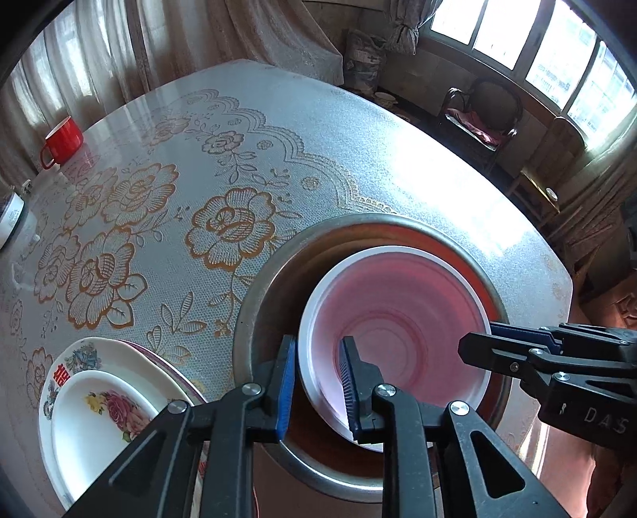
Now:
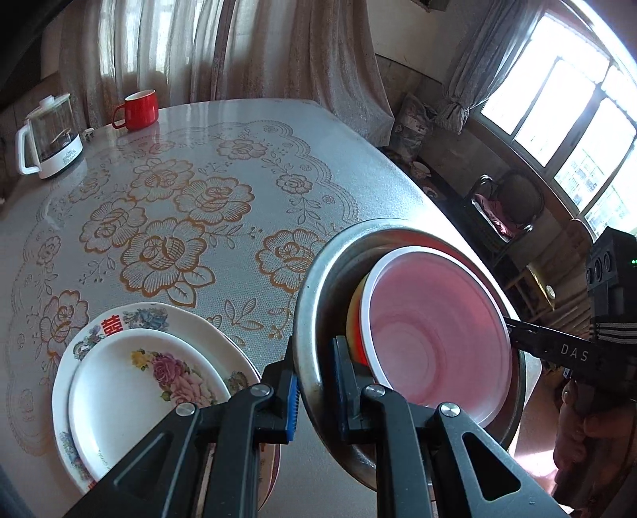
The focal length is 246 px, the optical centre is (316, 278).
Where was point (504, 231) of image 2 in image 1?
[488, 140]
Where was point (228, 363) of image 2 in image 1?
[163, 389]
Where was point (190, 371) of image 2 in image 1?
[136, 406]
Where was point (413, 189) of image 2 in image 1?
[370, 107]
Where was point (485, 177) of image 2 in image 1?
[453, 90]
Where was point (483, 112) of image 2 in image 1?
[432, 28]
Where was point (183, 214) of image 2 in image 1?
[110, 224]
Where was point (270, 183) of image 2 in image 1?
[195, 153]
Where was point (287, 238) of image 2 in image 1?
[218, 205]
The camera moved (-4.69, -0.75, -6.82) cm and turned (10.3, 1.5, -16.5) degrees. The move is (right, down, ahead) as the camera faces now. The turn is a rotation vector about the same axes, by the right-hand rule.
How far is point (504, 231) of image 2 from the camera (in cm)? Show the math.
Match in image 1: (488, 140)
Lens distortion: too large to triangulate
Depth ~ 136.6 cm
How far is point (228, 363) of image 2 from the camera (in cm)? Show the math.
Match in image 1: (163, 389)
Lens distortion: too large to triangulate
Depth ~ 16.7 cm
